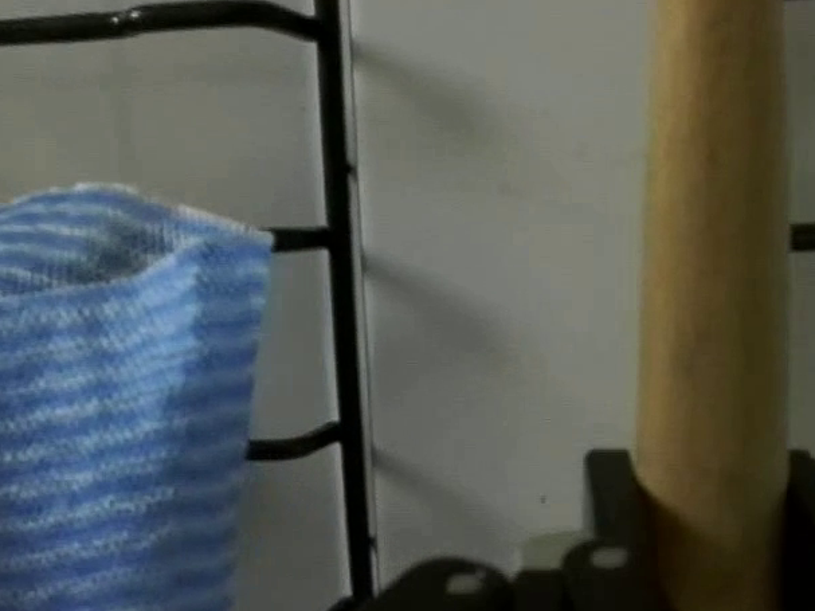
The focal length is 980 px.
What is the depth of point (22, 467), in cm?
17.9
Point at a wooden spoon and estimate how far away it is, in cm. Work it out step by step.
Location: (716, 194)
Edge pixels: (639, 325), (787, 327)
Size in pixels = sqrt((787 - 639)**2 + (327 - 325)**2) = 148 px
Physical size ~ 2.2 cm
Depth = focal length * physical size / size in pixels = 980 * 2.2 / 148 = 14.6 cm
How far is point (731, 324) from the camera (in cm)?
14.5
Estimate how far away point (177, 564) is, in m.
0.173
